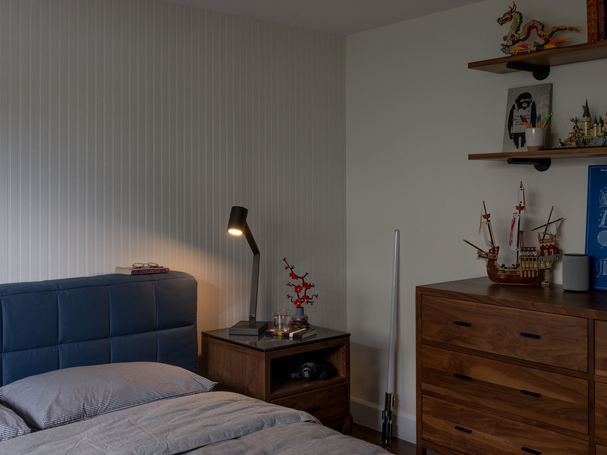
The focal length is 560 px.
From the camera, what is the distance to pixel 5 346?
7.25ft

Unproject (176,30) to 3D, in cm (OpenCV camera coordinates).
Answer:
(-67, -103, 293)

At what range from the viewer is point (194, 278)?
2881mm

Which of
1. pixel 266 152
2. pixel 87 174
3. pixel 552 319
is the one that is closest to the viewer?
pixel 552 319

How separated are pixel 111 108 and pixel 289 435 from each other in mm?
1789

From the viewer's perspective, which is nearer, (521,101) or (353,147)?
(521,101)

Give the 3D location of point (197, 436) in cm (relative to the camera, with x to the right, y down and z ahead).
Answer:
(-33, 64, 172)

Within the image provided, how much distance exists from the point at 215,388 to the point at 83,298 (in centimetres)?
86

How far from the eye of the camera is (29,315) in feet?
7.45

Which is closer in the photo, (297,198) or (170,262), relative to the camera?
(170,262)

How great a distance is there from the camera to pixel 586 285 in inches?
96.5

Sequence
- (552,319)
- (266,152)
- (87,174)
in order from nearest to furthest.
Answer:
(552,319) < (87,174) < (266,152)

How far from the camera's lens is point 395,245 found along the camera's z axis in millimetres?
3338

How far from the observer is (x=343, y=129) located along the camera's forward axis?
12.1 feet

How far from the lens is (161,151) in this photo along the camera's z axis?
9.47ft

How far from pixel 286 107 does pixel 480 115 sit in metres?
1.13

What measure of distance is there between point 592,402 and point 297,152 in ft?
6.83

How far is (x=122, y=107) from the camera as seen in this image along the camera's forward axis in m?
2.75

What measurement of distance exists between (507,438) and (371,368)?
4.21 feet

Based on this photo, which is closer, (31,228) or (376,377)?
(31,228)

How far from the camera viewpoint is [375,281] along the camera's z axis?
3538 mm

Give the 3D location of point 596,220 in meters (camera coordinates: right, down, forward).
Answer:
(1.33, -0.03, 2.57)

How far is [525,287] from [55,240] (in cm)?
216
